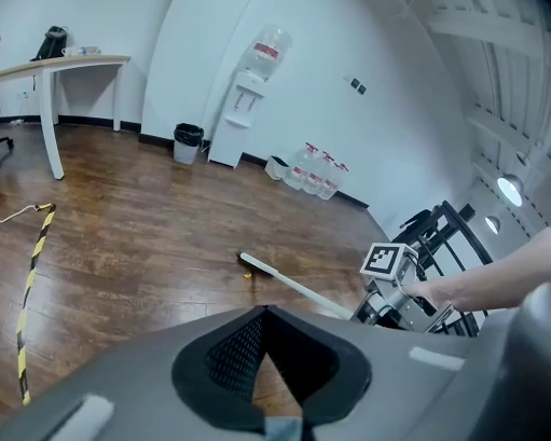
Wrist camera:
- Is the spot at x=245, y=350 less than 0.2m from the camera? Return a boolean.
- true
- Would you say the spot at x=388, y=193 sits under 2m away from the camera? Return a boolean.
- false
- How far does the camera sit from the spot at x=223, y=154, in m?
- roughly 1.49m
- How distant is the spot at x=393, y=143 from the spot at x=223, y=154, in m?
- roughly 2.43m
- From the camera's point of view, which is nearer: the spot at x=393, y=143 or the spot at x=203, y=345?
- the spot at x=203, y=345
- Of the two, the spot at x=347, y=164 and the spot at x=151, y=174, which is closest to the camera?
- the spot at x=151, y=174
- distance from the spot at x=388, y=193 to the spot at x=151, y=174, in m?
- roughly 3.58m
